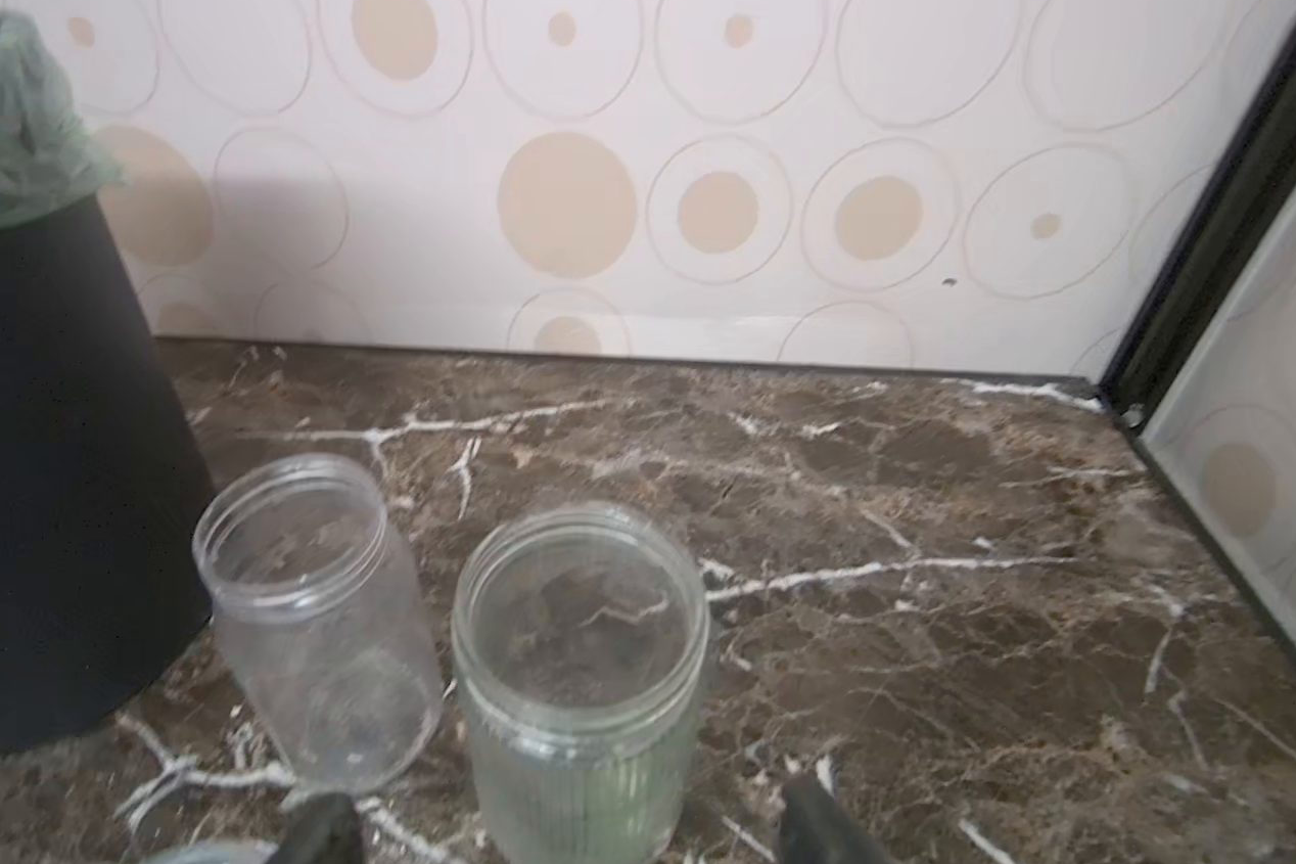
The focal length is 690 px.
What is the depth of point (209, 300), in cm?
59.3
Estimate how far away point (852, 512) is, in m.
0.411
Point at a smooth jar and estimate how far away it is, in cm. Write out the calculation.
Location: (603, 734)
Edges: (466, 718), (701, 678)
Size in the image = sqrt((701 - 466)^2 + (718 - 678)^2) = 238 px
True size ≈ 6.7 cm
Depth = focal length * true size / size in the image = 690 * 6.7 / 238 = 19.4 cm
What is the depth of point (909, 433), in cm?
46.3
